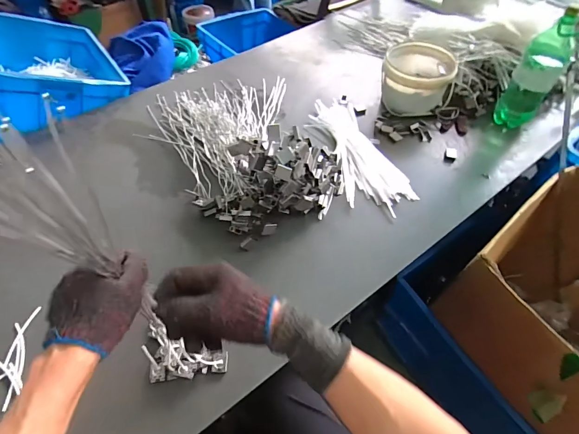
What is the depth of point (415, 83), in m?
1.07
